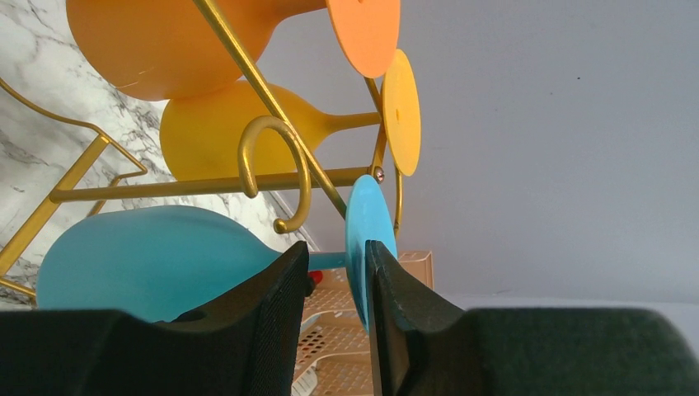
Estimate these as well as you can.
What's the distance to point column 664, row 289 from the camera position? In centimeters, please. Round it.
Somewhere near 73 centimeters.
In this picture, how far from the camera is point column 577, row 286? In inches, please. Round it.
31 inches from the camera.
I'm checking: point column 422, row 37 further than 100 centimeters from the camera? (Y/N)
N
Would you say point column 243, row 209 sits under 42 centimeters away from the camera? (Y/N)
N
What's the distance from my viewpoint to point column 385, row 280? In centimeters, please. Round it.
Around 10 centimeters.
